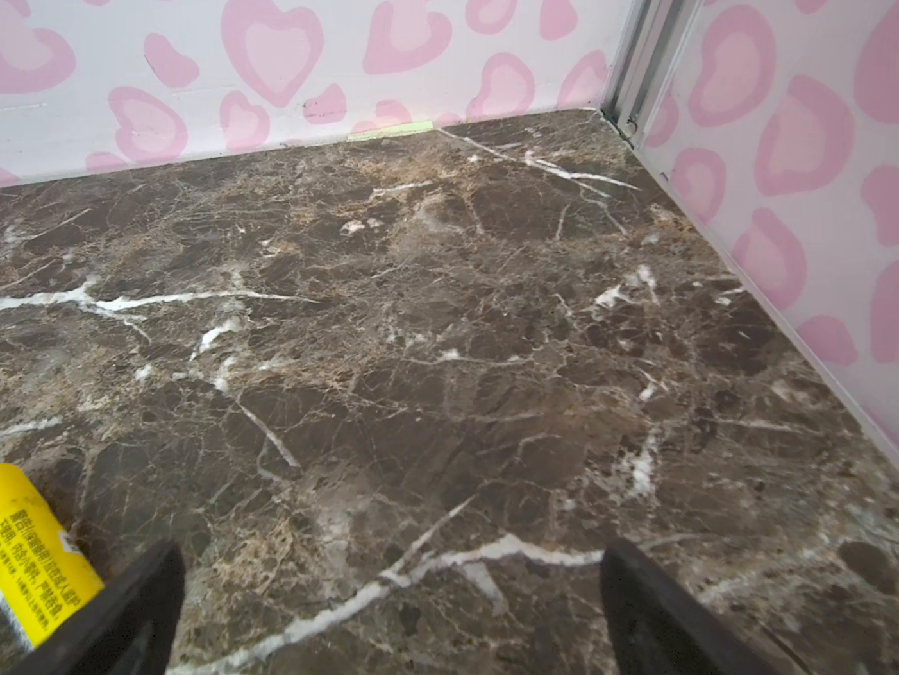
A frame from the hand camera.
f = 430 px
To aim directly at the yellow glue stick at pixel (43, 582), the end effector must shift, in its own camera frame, down.
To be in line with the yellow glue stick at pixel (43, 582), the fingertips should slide 5 inches to the left.
